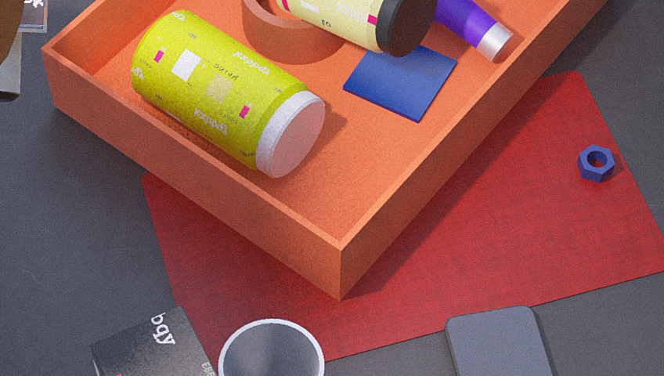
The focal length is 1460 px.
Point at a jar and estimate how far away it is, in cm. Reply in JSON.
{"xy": [227, 93], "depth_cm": 112.9}
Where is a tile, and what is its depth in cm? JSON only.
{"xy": [401, 81], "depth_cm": 122.6}
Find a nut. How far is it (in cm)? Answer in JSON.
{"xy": [599, 157], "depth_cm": 118.8}
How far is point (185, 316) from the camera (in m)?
0.910
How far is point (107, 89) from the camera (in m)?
1.133
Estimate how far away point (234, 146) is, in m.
1.137
